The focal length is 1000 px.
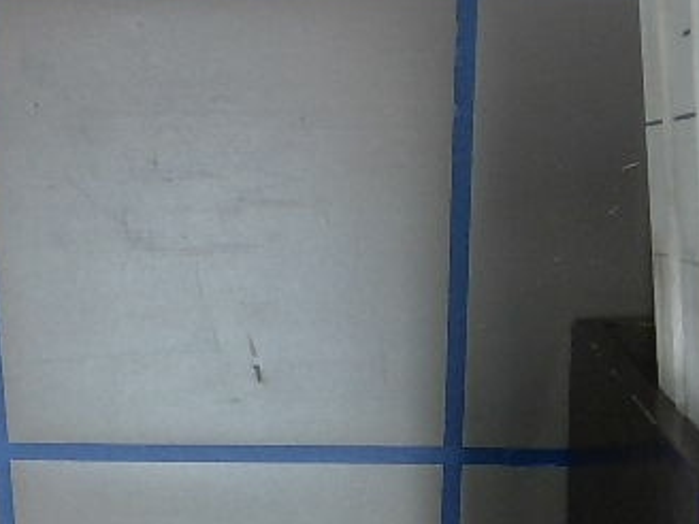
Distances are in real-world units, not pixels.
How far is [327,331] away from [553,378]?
119 mm

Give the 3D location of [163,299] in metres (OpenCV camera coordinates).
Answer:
(-0.095, 0.019, 0.510)

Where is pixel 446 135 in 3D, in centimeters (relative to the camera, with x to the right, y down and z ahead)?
(4.7, -6.2, 49.0)

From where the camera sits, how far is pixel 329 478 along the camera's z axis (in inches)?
20.60

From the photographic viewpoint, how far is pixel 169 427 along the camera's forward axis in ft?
1.711

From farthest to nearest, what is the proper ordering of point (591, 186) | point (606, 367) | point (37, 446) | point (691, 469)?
1. point (37, 446)
2. point (591, 186)
3. point (606, 367)
4. point (691, 469)

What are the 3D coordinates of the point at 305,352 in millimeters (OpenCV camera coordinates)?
(-22, 47, 512)

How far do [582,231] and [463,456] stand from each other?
5.22 inches

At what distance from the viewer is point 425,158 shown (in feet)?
1.614

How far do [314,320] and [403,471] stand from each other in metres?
0.094

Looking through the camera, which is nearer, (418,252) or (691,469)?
(691,469)

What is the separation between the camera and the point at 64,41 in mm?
489

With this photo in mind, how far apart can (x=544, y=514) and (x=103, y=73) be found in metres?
0.319

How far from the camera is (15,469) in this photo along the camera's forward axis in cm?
52.9

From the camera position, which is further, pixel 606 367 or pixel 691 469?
pixel 606 367

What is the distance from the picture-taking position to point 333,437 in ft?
1.703

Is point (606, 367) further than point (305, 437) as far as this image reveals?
No

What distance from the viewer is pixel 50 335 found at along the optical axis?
51.5 centimetres

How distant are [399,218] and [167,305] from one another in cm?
12.6

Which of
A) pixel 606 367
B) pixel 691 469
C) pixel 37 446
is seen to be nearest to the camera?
pixel 691 469

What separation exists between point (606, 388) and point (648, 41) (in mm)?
147

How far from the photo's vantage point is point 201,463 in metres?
0.524

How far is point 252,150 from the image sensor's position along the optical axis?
49.5 cm
